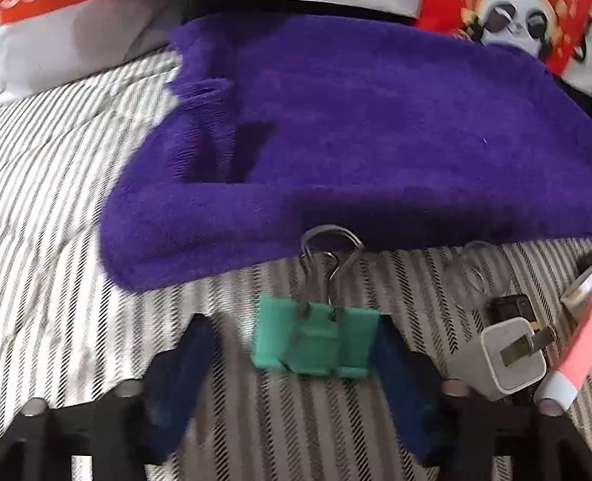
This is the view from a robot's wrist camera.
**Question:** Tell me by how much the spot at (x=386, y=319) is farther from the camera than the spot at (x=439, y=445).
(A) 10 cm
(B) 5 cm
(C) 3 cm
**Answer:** B

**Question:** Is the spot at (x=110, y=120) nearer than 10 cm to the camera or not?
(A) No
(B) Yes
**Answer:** A

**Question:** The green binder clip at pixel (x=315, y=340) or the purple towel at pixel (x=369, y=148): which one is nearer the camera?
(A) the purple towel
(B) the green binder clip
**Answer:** B

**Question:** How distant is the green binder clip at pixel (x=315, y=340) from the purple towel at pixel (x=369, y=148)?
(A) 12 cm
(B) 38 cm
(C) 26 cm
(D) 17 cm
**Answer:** A

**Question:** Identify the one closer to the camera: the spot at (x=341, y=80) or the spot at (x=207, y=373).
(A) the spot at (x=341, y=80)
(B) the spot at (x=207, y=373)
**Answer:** B

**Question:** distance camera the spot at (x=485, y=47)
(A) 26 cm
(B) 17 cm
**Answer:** A

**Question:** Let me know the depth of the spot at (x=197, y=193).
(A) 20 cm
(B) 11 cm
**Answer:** B

